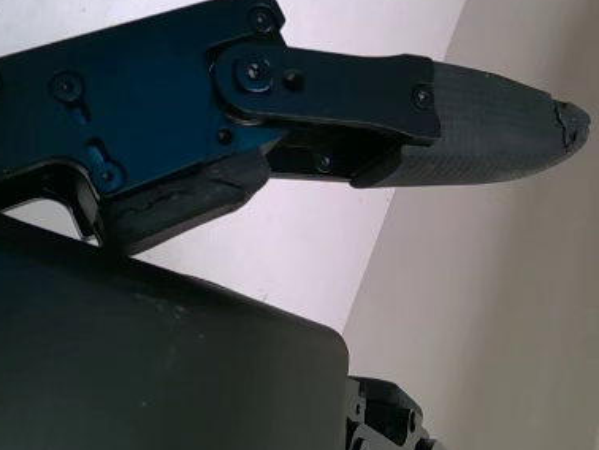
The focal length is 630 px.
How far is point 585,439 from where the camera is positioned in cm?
70.9

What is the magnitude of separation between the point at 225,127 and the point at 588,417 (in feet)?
2.470

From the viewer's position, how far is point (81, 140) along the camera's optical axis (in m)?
0.078

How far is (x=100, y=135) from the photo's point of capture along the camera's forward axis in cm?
7.9

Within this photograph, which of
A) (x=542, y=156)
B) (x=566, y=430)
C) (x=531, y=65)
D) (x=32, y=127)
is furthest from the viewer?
(x=531, y=65)

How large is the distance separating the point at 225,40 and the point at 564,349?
2.482 ft

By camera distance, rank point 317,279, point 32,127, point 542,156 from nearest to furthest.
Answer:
1. point 32,127
2. point 542,156
3. point 317,279

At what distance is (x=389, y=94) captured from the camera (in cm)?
9.1

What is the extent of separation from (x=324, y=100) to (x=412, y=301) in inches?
27.63

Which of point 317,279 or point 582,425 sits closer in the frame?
point 317,279

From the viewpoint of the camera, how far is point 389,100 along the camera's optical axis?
0.297ft

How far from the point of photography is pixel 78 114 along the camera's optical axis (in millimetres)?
79

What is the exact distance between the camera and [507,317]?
0.763m

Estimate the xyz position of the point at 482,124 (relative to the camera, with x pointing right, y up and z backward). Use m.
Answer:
(0.029, 0.016, -0.097)

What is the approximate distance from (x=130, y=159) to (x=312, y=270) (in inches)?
19.78

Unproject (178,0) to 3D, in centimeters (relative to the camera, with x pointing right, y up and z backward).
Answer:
(-6.3, 11.6, -31.5)

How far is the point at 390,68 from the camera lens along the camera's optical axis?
0.092 metres

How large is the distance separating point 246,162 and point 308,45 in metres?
0.386

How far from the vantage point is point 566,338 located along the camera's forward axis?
753 millimetres

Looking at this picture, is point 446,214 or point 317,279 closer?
point 317,279

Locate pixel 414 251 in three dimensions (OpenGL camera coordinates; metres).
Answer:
(0.143, -0.032, -0.782)

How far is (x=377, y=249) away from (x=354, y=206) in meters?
0.154

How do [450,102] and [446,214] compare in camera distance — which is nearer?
[450,102]
